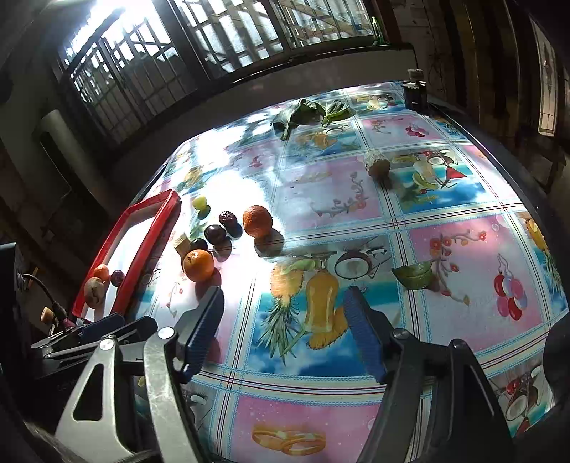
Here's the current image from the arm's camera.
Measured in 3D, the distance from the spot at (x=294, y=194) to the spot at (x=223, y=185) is 15.5 cm.
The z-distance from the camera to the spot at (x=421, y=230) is 18.0 cm.
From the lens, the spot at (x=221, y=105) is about 121.5 cm away.
